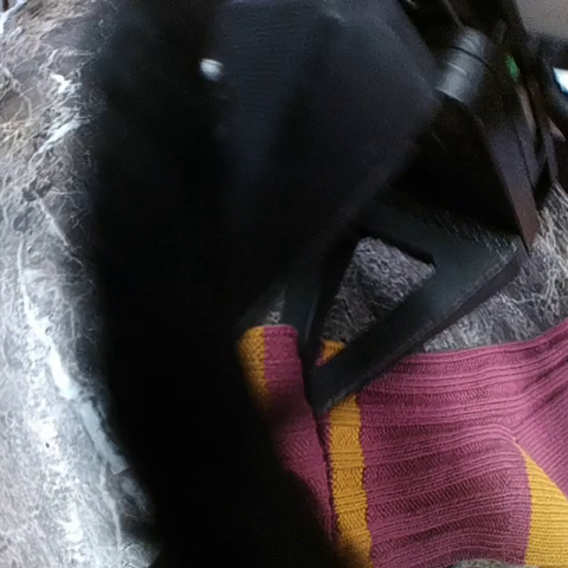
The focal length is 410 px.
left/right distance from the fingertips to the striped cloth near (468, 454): I'd say 66mm right.
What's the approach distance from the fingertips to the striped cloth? Estimated 8mm.
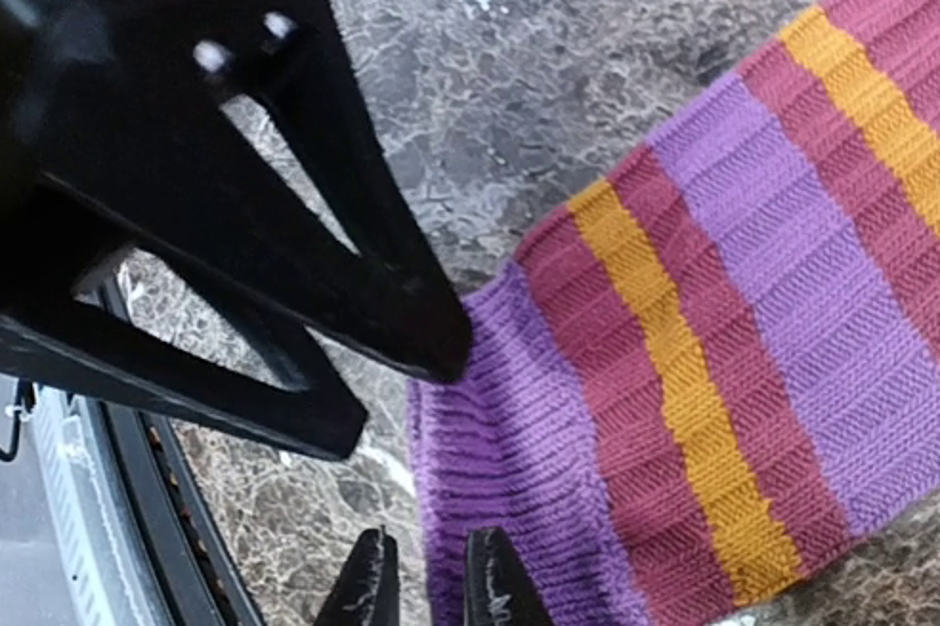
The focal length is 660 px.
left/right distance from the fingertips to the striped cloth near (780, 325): I'd say 54mm right.
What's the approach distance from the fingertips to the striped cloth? Estimated 14mm.
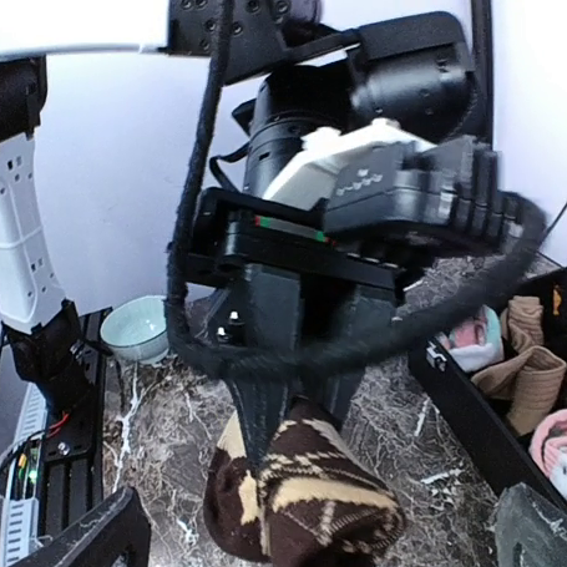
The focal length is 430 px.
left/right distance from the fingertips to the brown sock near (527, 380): I'd say 184mm right.
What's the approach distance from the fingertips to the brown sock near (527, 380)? Estimated 220mm.
